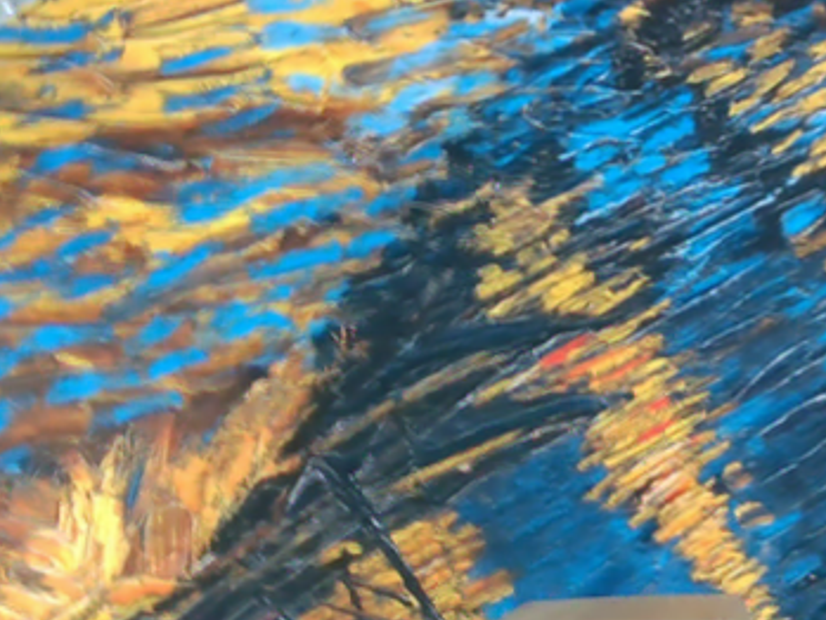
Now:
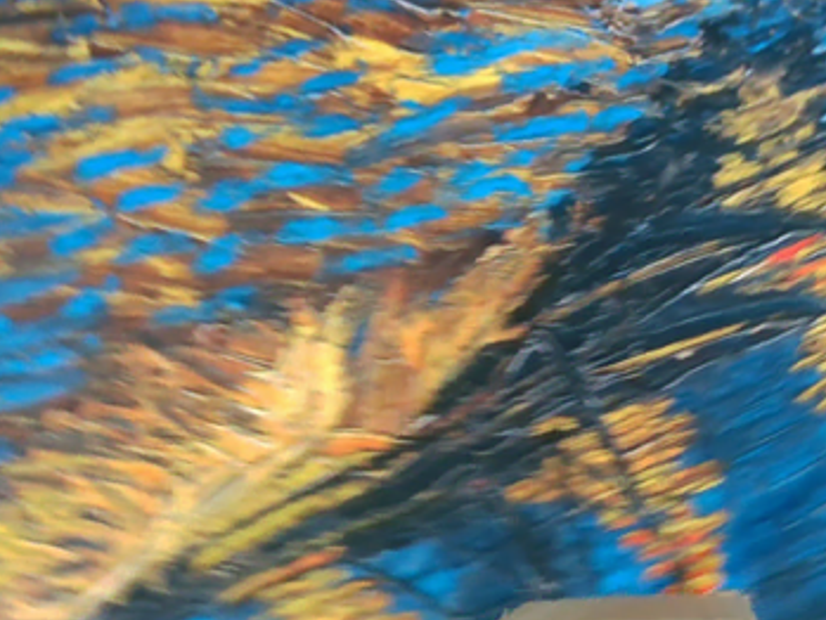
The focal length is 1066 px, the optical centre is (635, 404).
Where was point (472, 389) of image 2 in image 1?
[252, 524]
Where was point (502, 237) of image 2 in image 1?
[268, 372]
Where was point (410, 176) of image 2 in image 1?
[170, 323]
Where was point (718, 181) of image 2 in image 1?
[480, 293]
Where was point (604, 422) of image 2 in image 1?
[391, 542]
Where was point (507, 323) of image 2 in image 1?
[281, 455]
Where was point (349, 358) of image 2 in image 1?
[126, 507]
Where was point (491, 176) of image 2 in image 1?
[250, 313]
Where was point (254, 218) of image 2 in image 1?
[23, 383]
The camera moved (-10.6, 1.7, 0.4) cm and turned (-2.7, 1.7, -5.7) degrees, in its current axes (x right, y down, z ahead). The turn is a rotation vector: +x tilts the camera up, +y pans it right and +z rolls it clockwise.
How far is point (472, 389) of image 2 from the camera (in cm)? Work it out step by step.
Match in image 1: (252, 524)
Lens distortion: small
Corrected for the turn = (252, 524) rotated by (2.7, -1.7, 5.7) degrees = (210, 434)
Shift in x = 210 - 472 = -262 px
Pixels from centre = 210 - 635 = -425 px
Depth = (focal length * move right - pixels from centre * move ahead) / shift = (1066 * (-10.6) - (-425) * 0.4) / (-262) = (-11299.6 - (-170)) / (-262) = -11129.6 / (-262) = 42.5 cm
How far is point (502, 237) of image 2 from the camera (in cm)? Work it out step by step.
Match in image 1: (268, 372)
Lens distortion: small
Corrected for the turn = (268, 372) rotated by (2.7, -1.7, 5.7) degrees = (239, 283)
Shift in x = 239 - 502 = -263 px
Pixels from centre = 239 - 635 = -396 px
Depth = (focal length * move right - pixels from centre * move ahead) / shift = (1066 * (-10.6) - (-396) * 0.4) / (-263) = (-11299.6 - (-158.4)) / (-263) = -11141.2 / (-263) = 42.4 cm
